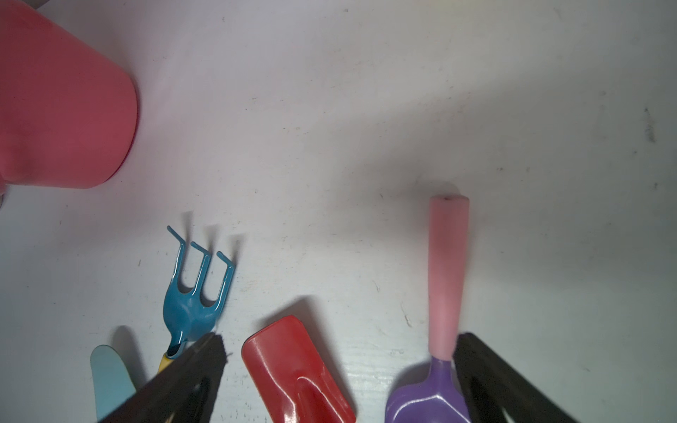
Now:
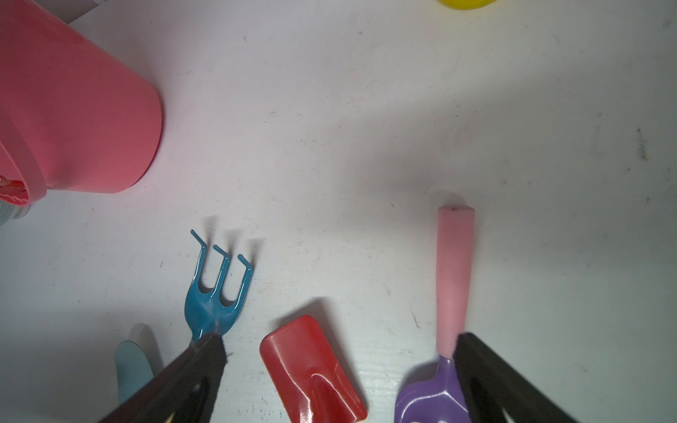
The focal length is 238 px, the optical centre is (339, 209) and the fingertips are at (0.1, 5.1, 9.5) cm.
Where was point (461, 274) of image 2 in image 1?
[454, 269]
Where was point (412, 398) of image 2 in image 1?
[404, 401]
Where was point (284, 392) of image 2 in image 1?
[267, 396]
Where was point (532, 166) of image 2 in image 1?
[531, 151]
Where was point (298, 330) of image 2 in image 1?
[282, 331]
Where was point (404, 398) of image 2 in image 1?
[395, 401]
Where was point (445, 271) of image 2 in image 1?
[438, 265]
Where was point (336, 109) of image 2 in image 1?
[322, 94]
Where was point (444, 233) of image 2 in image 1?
[436, 225]
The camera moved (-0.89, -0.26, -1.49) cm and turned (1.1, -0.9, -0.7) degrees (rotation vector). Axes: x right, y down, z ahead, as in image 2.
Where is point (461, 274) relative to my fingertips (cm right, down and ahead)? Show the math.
Same point in image 1: (454, 269)
Lens distortion: small
Without the rotation = (454, 269) rotated by (-1.1, 0.9, 0.7) degrees = (458, 276)
Parallax in x = 458 − 461 = -3 px, too small to triangulate
Depth ≈ 16.9 cm
Right of the camera ≈ 8.7 cm
Down from the camera ≈ 4.3 cm
Offset = (right, down, depth) − fingertips = (8.7, 4.3, 16.9) − (0.1, 5.1, 9.5) = (8.6, -0.8, 7.4) cm
Is that point where the fingertips would close? no
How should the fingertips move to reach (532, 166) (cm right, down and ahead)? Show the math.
Same point in image 1: (531, 151)
Lens distortion: small
Without the rotation = (531, 151) rotated by (-1.1, 0.9, 0.7) degrees = (537, 157)
Parallax in y = 157 − 166 = -9 px, too small to triangulate
Depth ≈ 18.0 cm
Right of the camera ≈ 14.6 cm
Down from the camera ≈ -3.0 cm
Offset = (right, down, depth) − fingertips = (14.6, -3.0, 18.0) − (0.1, 5.1, 9.5) = (14.5, -8.1, 8.5) cm
Is that point where the fingertips would close? no
